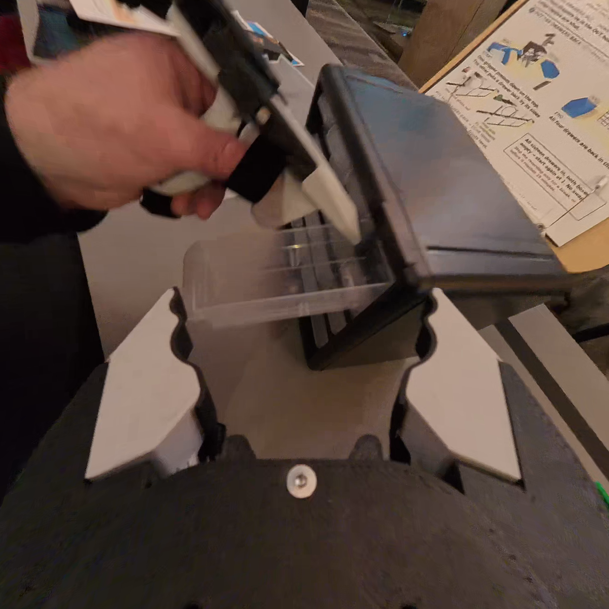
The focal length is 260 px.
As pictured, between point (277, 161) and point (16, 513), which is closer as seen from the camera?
point (16, 513)

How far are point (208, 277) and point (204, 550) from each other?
0.530 ft

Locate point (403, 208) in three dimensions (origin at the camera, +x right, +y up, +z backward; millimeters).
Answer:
(68, 66, -175)

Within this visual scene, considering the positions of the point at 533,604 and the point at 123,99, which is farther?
the point at 123,99

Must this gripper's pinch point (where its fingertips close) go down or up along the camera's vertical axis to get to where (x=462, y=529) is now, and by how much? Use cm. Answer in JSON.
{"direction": "down", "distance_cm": 5.3}

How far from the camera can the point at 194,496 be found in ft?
0.155

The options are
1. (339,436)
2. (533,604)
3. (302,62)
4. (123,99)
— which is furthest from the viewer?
(302,62)

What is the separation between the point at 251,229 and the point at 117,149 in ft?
0.914

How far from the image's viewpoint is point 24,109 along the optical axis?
116 millimetres

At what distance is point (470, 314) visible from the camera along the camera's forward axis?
0.670ft

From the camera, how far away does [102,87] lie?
121mm

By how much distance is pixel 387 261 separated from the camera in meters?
0.171

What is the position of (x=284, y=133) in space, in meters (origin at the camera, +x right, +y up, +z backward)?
(-0.010, 0.087, -0.131)

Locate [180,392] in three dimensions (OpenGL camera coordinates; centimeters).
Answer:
(-3.4, -2.4, -7.1)

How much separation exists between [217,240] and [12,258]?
28.6 cm

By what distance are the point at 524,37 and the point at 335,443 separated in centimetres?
57.2

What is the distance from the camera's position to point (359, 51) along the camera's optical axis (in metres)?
2.815

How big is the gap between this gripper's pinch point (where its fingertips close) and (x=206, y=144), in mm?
90

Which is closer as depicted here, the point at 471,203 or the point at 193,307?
the point at 193,307

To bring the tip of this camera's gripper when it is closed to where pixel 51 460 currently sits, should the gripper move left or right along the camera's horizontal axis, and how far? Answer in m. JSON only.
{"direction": "left", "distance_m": 0.056}

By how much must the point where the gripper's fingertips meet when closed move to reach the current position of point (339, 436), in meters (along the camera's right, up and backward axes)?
(0.041, -0.171, -0.150)

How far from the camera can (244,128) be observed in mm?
145

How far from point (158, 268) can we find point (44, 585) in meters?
0.340

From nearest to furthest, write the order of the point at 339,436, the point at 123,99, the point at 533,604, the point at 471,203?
the point at 533,604 < the point at 123,99 < the point at 471,203 < the point at 339,436

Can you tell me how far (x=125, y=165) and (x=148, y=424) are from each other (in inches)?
5.39

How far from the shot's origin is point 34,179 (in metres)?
0.130

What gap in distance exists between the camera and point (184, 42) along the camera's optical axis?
12.0 centimetres
